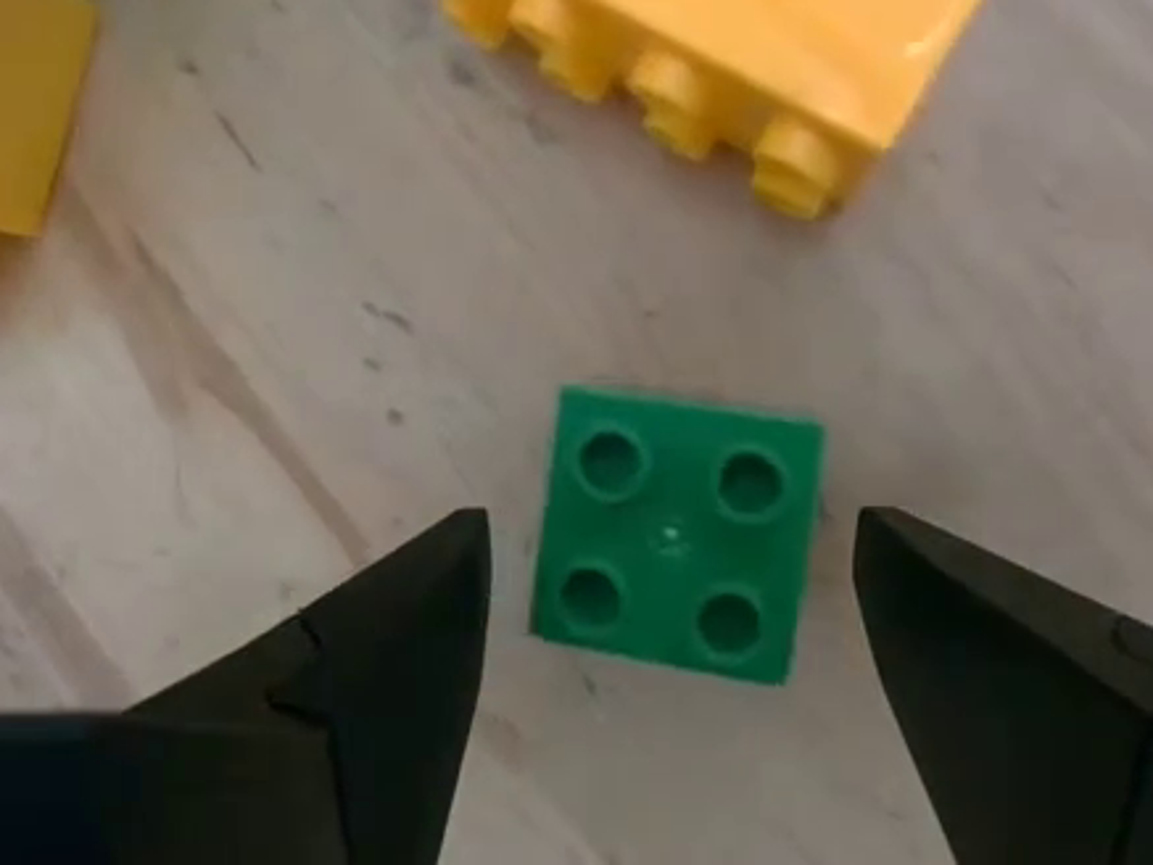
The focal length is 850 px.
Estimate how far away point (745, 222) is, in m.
0.116
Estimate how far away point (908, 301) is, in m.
0.113
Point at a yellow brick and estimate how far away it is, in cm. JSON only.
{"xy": [771, 22], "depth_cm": 8.5}
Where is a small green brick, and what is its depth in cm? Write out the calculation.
Pixel: (682, 507)
Endpoints: (547, 512), (805, 554)
Apparent span = √((805 − 547)² + (554 − 512)²) = 261 px
Physical span ≈ 3.1 cm
Depth = focal length × physical span / apparent span = 850 × 3.1 / 261 = 10.1 cm
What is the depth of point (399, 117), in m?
0.124
